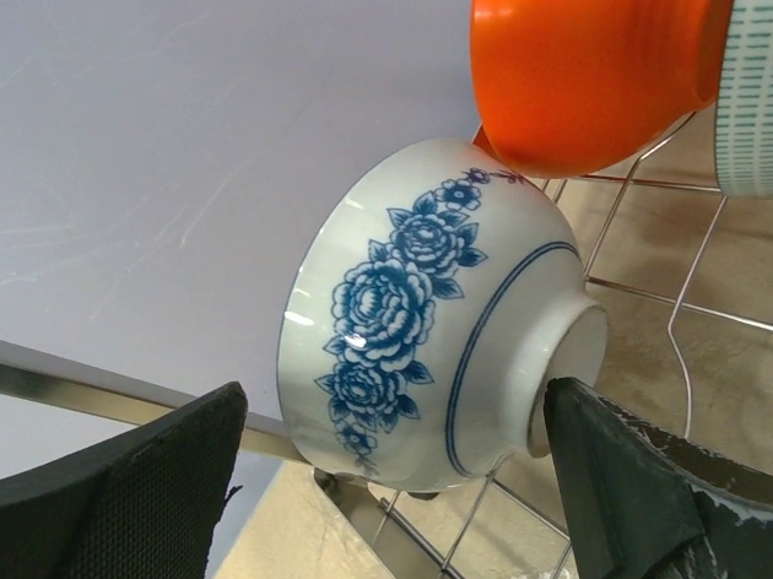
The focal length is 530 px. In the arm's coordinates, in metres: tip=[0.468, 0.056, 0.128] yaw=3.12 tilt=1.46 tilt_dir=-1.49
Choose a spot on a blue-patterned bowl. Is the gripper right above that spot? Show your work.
Blue-patterned bowl: at (443, 315)
Going straight down, the gripper lands at: (403, 388)
Offset right in the picture ~ 0.029 m
Offset up in the picture ~ 0.006 m
Picture right, in the arm's axes = (cos(yaw), sin(yaw)) = (cos(3.12), sin(3.12)) = (-1.000, 0.022)
Picture up, in the arm's axes = (-sin(yaw), cos(yaw)) = (-0.022, -1.000)
Move = offset right * picture right + offset up * picture up = 0.029 * (-1.000, 0.022) + 0.006 * (-0.022, -1.000) = (-0.029, -0.005) m
Target = tip + move = (0.468, 0.056) + (-0.029, -0.005) = (0.439, 0.051) m
Length of the move = sqrt((-0.029)**2 + (-0.005)**2) = 0.029 m
Lined up (within 0.02 m)? 0.029 >= 0.02, so no
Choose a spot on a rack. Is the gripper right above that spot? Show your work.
Rack: at (421, 563)
Going straight down, the gripper lands at: (403, 388)
Offset right in the picture ~ -0.043 m (as if seen from straight overhead; perspective puts the point's pixel right of the landing spot)
Offset up in the picture ~ -0.036 m
Picture right, in the arm's axes = (cos(yaw), sin(yaw)) = (cos(3.12), sin(3.12)) = (-1.000, 0.022)
Picture up, in the arm's axes = (-sin(yaw), cos(yaw)) = (-0.022, -1.000)
Move = offset right * picture right + offset up * picture up = -0.043 * (-1.000, 0.022) + (-0.036) * (-0.022, -1.000) = (0.044, 0.035) m
Target = tip + move = (0.468, 0.056) + (0.044, 0.035) = (0.512, 0.091) m
Length of the move = sqrt(0.044**2 + 0.035**2) = 0.056 m
Lined up (within 0.02 m)? 0.056 >= 0.02, so no
